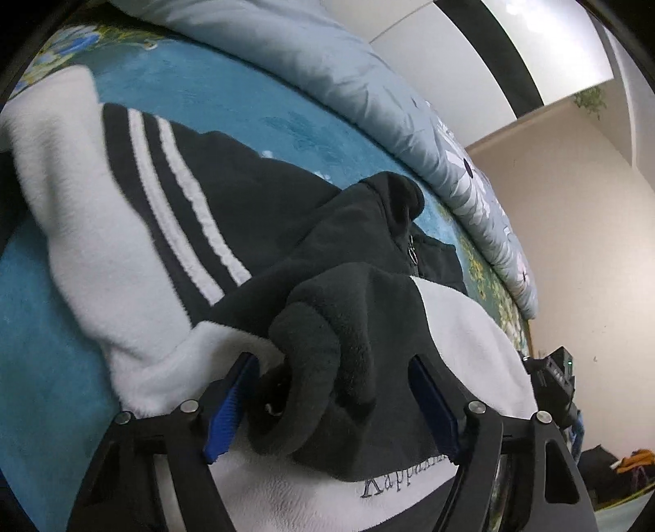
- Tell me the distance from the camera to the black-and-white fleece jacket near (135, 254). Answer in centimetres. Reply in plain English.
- The picture puts the black-and-white fleece jacket near (135, 254) at a depth of 6.9 centimetres.
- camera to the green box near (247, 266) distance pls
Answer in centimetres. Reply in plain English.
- This image doesn't seem to have a green box in it.
